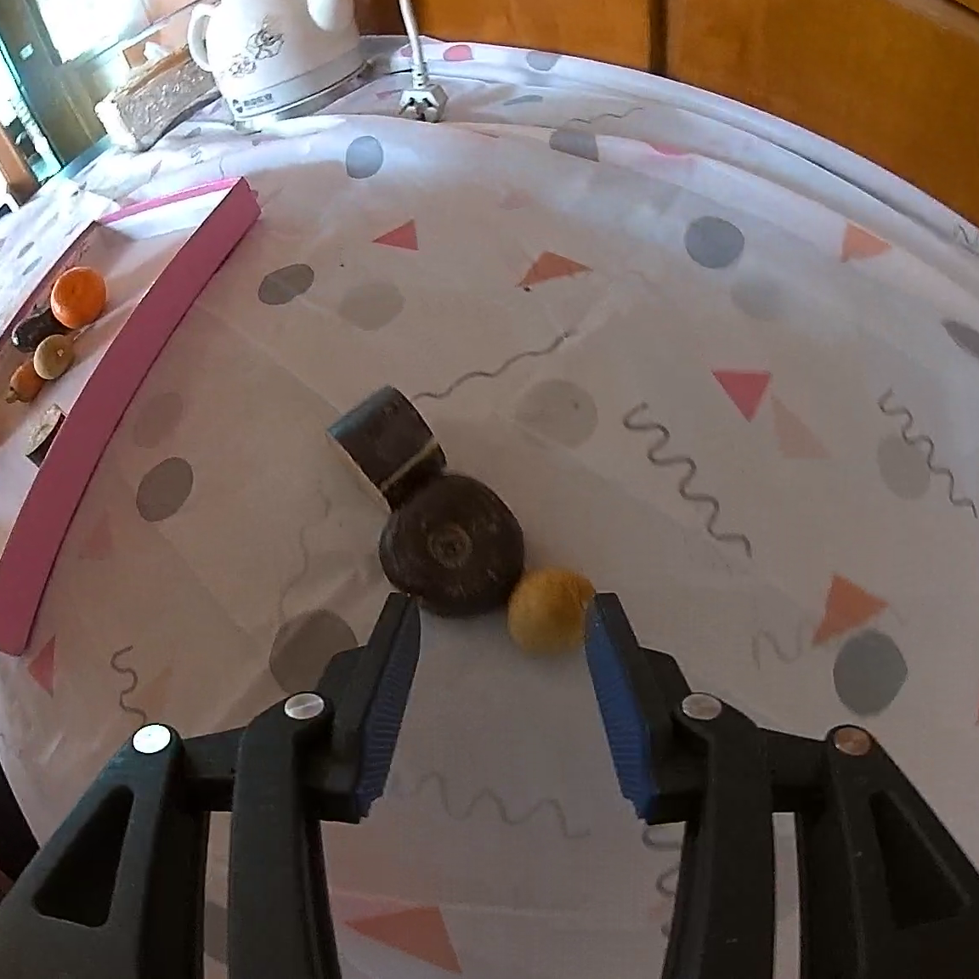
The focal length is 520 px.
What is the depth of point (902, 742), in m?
0.12
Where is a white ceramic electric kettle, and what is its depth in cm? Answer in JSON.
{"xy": [292, 52], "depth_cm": 32.9}
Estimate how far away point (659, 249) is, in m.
0.23
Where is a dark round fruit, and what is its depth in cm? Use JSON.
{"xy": [453, 551], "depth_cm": 15.0}
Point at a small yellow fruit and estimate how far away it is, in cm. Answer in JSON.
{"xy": [547, 604], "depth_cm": 13.9}
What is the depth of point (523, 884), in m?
0.12
